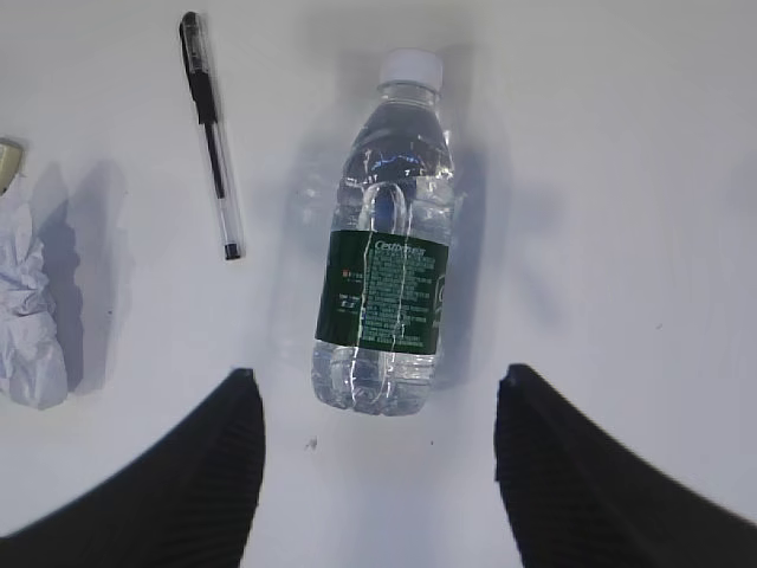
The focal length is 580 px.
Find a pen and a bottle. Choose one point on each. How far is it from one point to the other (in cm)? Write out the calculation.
Pen: pixel (191, 28), depth ≈ 34.8 cm
Bottle: pixel (380, 316), depth ≈ 26.3 cm
Offset in the image plane ≈ 19.8 cm
Depth offset = 34.8 − 26.3 = 8.5 cm
Total distance = √(offset in the image plane² + depth offset²) = √(19.8² + 8.5²) = 21.5 cm
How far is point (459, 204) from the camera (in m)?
0.318
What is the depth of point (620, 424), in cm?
29.6
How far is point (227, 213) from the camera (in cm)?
34.2
